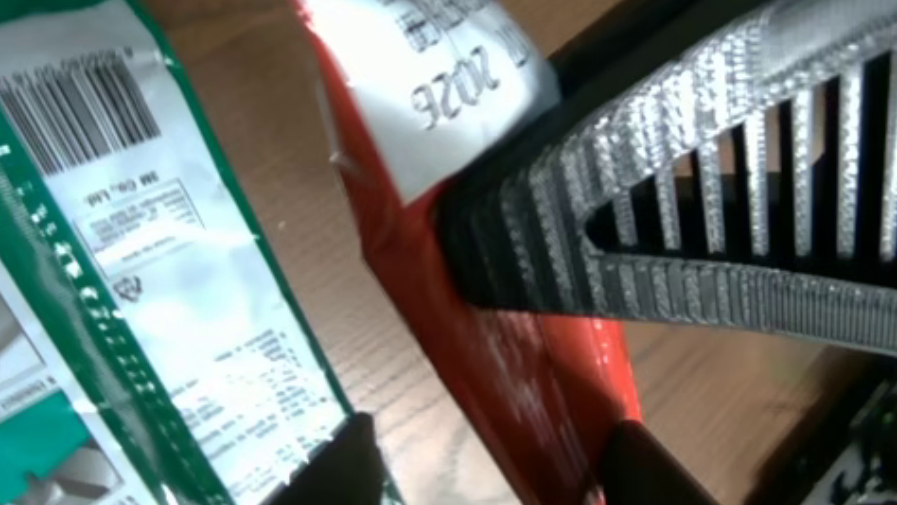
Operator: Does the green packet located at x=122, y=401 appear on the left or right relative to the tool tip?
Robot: Hmm, left.
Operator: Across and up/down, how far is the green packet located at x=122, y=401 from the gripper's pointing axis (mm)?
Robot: Shift 127 millimeters left and 68 millimeters down.
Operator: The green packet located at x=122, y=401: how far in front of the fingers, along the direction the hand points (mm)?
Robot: Still 88 millimeters.
